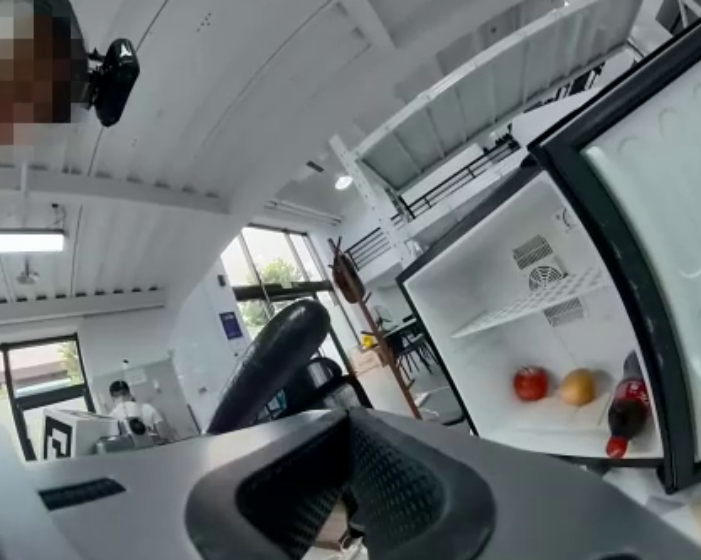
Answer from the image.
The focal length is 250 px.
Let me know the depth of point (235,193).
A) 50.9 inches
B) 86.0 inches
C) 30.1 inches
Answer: B
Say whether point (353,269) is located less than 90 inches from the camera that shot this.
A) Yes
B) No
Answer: A
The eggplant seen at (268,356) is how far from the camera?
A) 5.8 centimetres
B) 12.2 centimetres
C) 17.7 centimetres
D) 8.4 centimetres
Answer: C
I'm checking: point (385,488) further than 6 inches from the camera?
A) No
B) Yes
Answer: A
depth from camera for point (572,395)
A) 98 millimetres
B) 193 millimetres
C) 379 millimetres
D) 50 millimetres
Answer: C
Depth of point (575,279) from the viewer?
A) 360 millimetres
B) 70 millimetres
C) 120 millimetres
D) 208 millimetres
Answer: A
